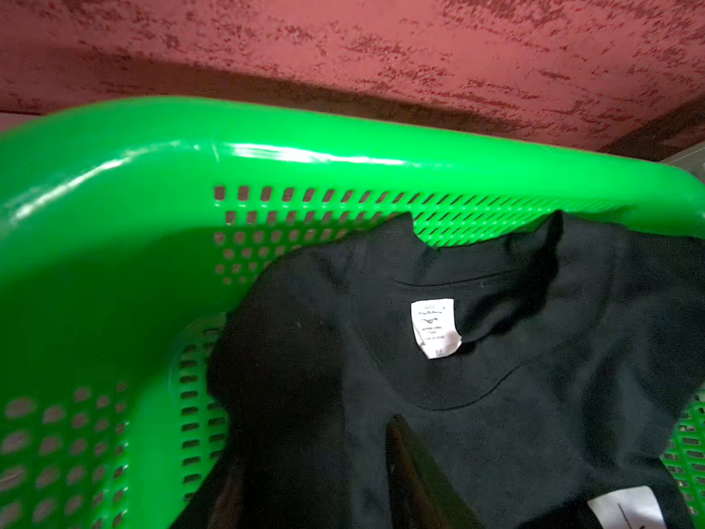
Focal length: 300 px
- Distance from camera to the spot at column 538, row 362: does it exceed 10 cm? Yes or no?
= Yes.
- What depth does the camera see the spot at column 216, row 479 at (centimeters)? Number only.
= 6.6
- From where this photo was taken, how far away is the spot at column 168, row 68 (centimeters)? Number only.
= 15.8
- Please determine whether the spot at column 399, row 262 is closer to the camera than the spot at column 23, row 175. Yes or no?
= No.
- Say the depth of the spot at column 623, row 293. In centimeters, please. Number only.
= 19.3
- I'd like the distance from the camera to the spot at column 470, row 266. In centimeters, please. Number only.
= 18.9
